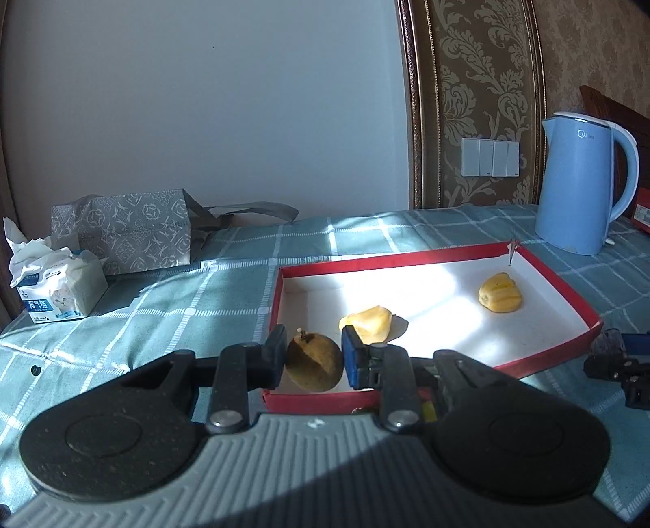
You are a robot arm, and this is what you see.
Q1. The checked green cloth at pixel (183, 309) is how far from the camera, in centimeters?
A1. 33.9 cm.

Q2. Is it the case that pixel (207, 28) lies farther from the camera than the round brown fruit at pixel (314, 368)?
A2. Yes.

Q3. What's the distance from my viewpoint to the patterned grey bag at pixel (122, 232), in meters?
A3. 0.419 m.

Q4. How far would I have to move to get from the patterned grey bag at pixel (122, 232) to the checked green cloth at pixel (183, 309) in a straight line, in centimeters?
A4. 20.2 cm.

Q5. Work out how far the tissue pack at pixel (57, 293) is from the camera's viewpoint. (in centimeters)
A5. 30.2 cm.

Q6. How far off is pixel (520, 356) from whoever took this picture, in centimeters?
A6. 22.0 cm.

